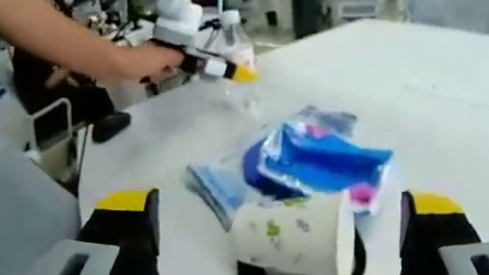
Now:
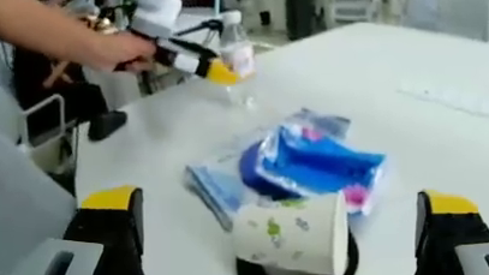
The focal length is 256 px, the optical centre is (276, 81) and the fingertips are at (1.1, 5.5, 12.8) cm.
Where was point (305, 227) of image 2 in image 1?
[306, 228]
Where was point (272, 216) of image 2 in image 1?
[271, 217]
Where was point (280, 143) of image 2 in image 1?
[284, 141]
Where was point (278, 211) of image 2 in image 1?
[278, 212]
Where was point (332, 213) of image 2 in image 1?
[336, 213]
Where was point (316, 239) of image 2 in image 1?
[318, 241]
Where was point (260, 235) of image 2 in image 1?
[259, 237]
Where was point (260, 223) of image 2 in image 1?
[259, 225]
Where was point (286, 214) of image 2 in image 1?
[287, 214]
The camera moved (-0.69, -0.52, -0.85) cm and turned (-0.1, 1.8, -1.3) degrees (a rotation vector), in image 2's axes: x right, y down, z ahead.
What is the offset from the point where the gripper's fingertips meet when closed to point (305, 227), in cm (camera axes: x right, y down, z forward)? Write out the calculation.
In image 1: (306, 228)
Lens distortion: large, but it mostly cancels out here
Corrected for the turn = (306, 228) rotated by (0.1, -1.8, 1.3) degrees = (295, 228)
Disparity in x = 295 − 305 = -10 px
Pixels from centre = 295 − 276 = 19 px
Depth = (focal length × move right − pixels from centre × move ahead) ÷ disparity = (256 × (-0.69) − 19 × (-0.85)) ÷ (-10) = (-176.64 − (-16.15)) ÷ (-10) = -160.49 ÷ (-10) = 16.0 cm
Right of the camera ≈ 2.1 cm
Down from the camera ≈ 10.4 cm
From the fingertips = (right, down, depth) − fingertips = (2.1, 10.4, 16.0) − (1.1, 5.5, 12.8) = (1.0, 4.9, 3.2) cm
Would the fingertips close on that exact spot? no
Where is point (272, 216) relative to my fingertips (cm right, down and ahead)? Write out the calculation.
In image 1: (271, 217)
Lens distortion: large, but it mostly cancels out here
Corrected for the turn = (271, 217) rotated by (0.1, -1.8, 1.3) degrees = (260, 216)
Disparity in x = 260 − 272 = -12 px
Pixels from centre = 260 − 276 = -16 px
Depth = (focal length × move right − pixels from centre × move ahead) ÷ disparity = (256 × (-0.69) − (-16) × (-0.85)) ÷ (-12) = (-176.64 − 13.6) ÷ (-12) = -190.24 ÷ (-12) = 15.9 cm
Right of the camera ≈ -0.3 cm
Down from the camera ≈ 9.4 cm
From the fingertips = (right, down, depth) − fingertips = (-0.3, 9.4, 15.9) − (1.1, 5.5, 12.8) = (-1.4, 3.9, 3.1) cm
Would the fingertips close on that exact spot? no
